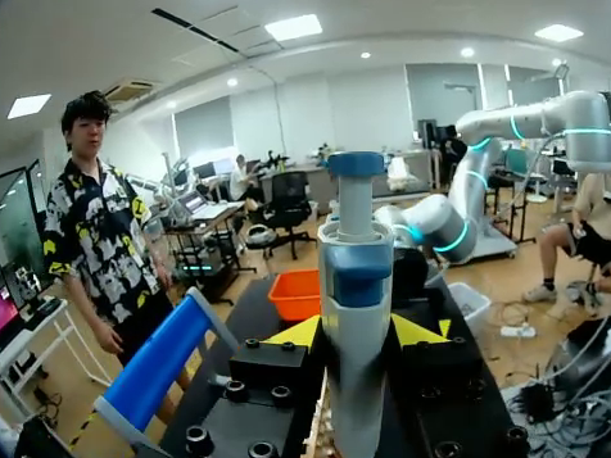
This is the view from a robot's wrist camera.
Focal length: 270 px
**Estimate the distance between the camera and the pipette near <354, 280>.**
approx. 0.08 meters

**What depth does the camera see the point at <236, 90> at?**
approx. 4.96 meters

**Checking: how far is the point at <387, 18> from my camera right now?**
approx. 2.49 meters

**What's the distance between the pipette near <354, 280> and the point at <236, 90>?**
approx. 5.83 meters

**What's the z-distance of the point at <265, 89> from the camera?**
approx. 5.11 meters

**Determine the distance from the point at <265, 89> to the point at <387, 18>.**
approx. 3.20 meters

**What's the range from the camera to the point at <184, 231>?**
approx. 2.03 meters

